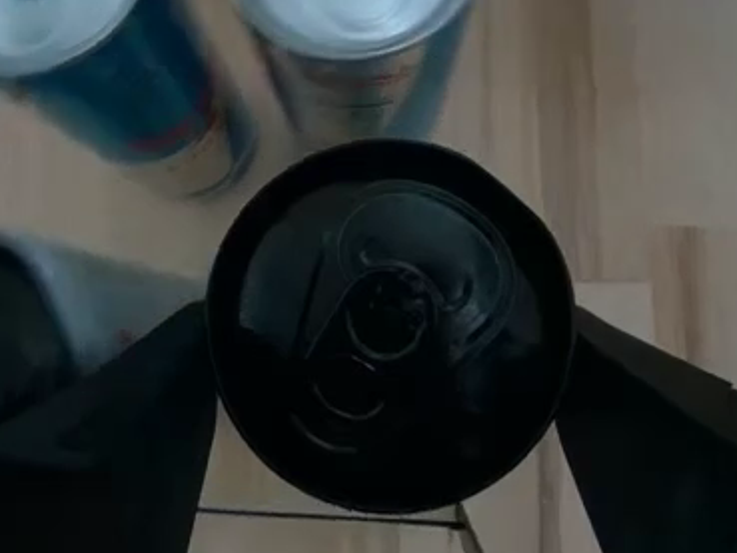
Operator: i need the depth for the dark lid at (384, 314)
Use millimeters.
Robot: It's about 91 mm away.
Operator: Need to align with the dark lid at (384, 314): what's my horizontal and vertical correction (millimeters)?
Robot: Translate 4 mm left and 13 mm up.
